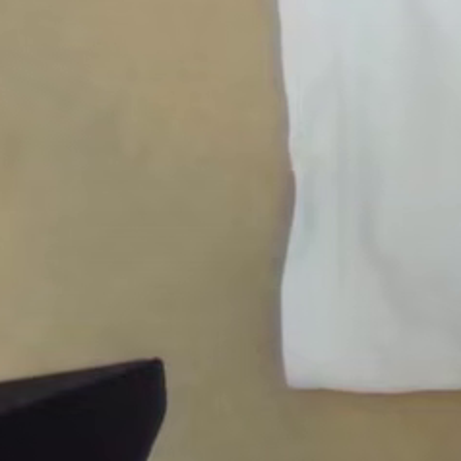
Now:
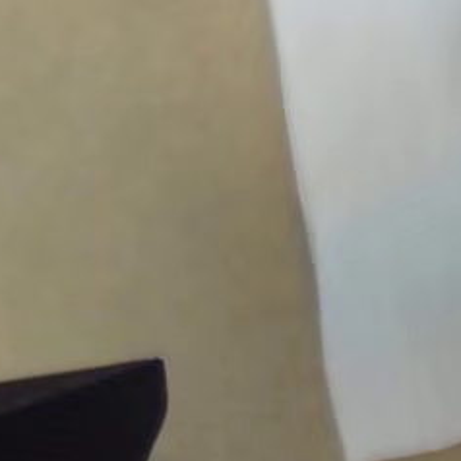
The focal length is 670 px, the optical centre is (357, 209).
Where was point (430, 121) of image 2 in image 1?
[448, 292]
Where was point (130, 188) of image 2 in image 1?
[217, 305]
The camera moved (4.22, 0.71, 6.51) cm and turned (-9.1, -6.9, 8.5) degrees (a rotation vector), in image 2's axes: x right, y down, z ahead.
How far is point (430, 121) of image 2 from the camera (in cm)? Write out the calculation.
Match in image 1: (448, 292)
Lens distortion: small
Corrected for the turn = (448, 292) rotated by (9.1, 6.9, -8.5) degrees = (535, 165)
Parallax in x = 535 - 430 = 105 px
Pixels from centre = 535 - 357 = 178 px
Depth = (focal length × move right - pixels from centre × move ahead) / parallax = (670 × 4.22 - 178 × 6.51) / 105 = (2827.4 - 1158.78) / 105 = 1668.62 / 105 = 15.9 cm
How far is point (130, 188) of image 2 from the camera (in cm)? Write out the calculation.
Match in image 1: (217, 305)
Lens distortion: too large to triangulate
Estimated depth ≈ 17.1 cm
